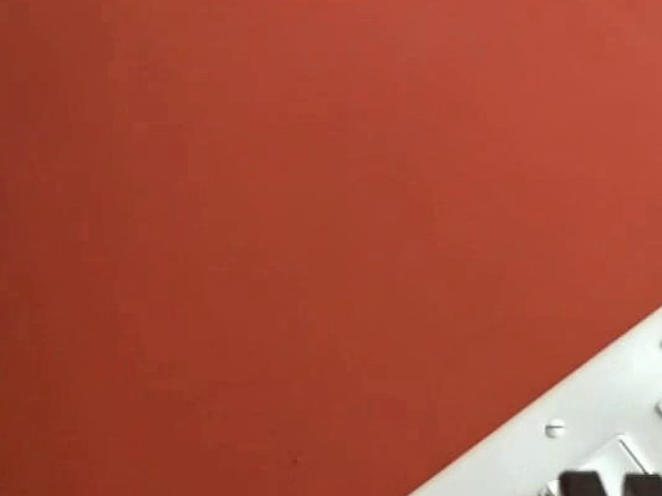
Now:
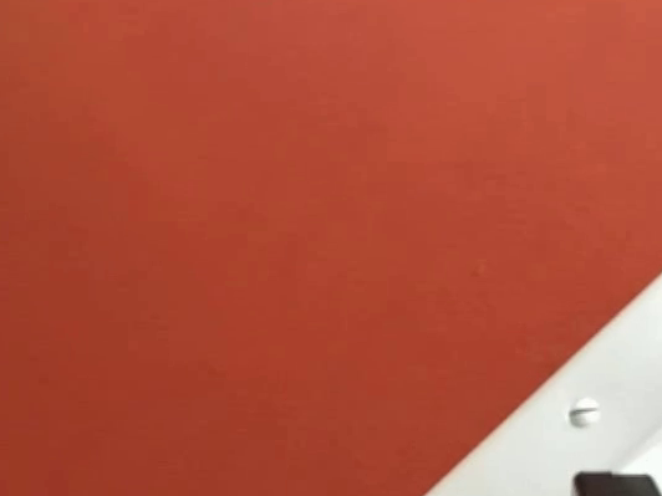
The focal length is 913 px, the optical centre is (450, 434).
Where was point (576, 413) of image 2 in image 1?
[549, 428]
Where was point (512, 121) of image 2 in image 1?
[530, 204]
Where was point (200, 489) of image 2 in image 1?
[280, 446]
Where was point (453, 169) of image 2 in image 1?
[484, 234]
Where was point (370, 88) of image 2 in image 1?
[427, 157]
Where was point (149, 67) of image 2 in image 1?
[253, 103]
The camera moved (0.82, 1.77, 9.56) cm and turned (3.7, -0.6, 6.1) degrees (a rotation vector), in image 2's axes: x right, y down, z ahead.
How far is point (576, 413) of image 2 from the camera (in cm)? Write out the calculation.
In image 1: (549, 428)
Lens distortion: small
Corrected for the turn = (549, 428) rotated by (-3.7, 0.6, -6.1) degrees = (561, 476)
Shift in y = 476 - 413 = 63 px
Pixels from centre = 476 - 434 = 42 px
Depth = (focal length · move down - pixels from centre · move ahead) / shift = (913 · 1.77 - 42 · 9.56) / 63 = (1616.01 - 401.52) / 63 = 1214.49 / 63 = 19.3 cm
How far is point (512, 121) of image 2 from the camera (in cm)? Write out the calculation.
In image 1: (530, 204)
Lens distortion: small
Corrected for the turn = (530, 204) rotated by (-3.7, 0.6, -6.1) degrees = (517, 258)
Shift in y = 258 - 121 = 137 px
Pixels from centre = 258 - 434 = -176 px
Depth = (focal length · move down - pixels from centre · move ahead) / shift = (913 · 1.77 - (-176) · 9.56) / 137 = (1616.01 - (-1682.56)) / 137 = 3298.57 / 137 = 24.1 cm
